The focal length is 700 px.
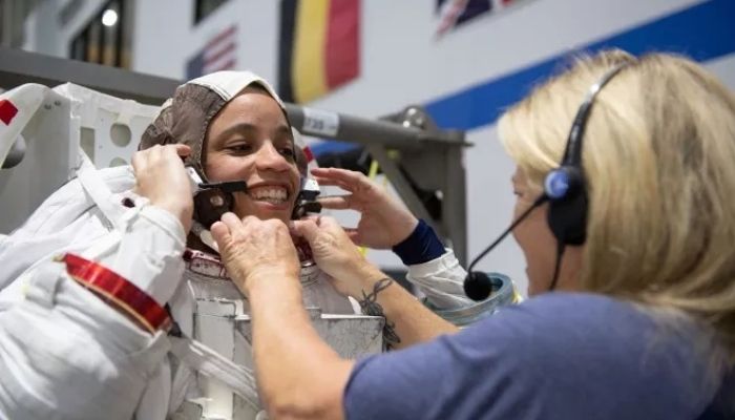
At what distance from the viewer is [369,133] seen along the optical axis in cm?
213

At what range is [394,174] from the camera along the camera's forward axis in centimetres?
223

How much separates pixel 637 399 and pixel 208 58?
3.97 m

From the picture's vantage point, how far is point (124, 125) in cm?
149

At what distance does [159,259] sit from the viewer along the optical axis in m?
0.90

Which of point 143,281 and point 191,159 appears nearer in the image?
point 143,281

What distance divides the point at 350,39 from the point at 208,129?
2.12 m

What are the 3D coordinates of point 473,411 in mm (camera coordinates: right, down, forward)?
(106, 201, 701)

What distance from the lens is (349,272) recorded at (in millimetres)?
1204

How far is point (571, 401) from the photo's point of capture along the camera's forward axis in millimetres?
691

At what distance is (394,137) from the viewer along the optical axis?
87.4 inches

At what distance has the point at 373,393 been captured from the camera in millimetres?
720

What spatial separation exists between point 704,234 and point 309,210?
2.80ft

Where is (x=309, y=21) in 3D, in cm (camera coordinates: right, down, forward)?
(-29, -94, 348)

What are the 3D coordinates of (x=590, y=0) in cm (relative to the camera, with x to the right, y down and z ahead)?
(72, -68, 226)

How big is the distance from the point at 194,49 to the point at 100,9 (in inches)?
63.9

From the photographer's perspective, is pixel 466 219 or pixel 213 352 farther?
pixel 466 219

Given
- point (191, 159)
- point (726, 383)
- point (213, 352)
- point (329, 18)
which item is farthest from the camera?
point (329, 18)

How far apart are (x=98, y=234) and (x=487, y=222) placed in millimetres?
1824

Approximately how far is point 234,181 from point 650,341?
718 mm

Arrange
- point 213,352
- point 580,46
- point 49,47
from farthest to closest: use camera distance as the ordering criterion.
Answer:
point 49,47 → point 580,46 → point 213,352

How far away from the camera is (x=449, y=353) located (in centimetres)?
73

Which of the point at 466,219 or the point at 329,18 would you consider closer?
the point at 466,219
